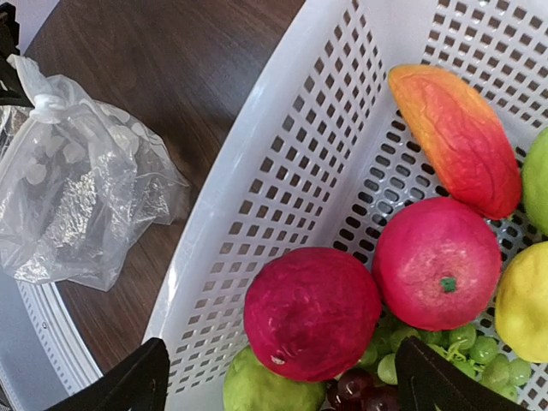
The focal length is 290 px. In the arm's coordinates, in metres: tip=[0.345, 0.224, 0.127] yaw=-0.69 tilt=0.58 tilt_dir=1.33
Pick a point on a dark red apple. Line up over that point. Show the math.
Dark red apple: pixel (312, 312)
Spot straight below the gripper: (298, 336)
Error right in the picture ≈ 0.006 m
Error up in the picture ≈ 0.011 m
Picture right, in the arm's axes = (cos(yaw), sin(yaw)) = (cos(-0.69), sin(-0.69)) = (0.771, -0.637)
Picture up, in the arm's axes = (-sin(yaw), cos(yaw)) = (0.637, 0.771)
Move = error right × picture right + error up × picture up = 0.006 × (0.771, -0.637) + 0.011 × (0.637, 0.771) = (0.012, 0.005) m
New position = tip + move = (0.345, 0.224) + (0.012, 0.005) = (0.357, 0.229) m
Distance to move = √(0.012² + 0.005²) = 0.013 m
Lined up already (within 0.02 m)? 0.013 < 0.02, so yes
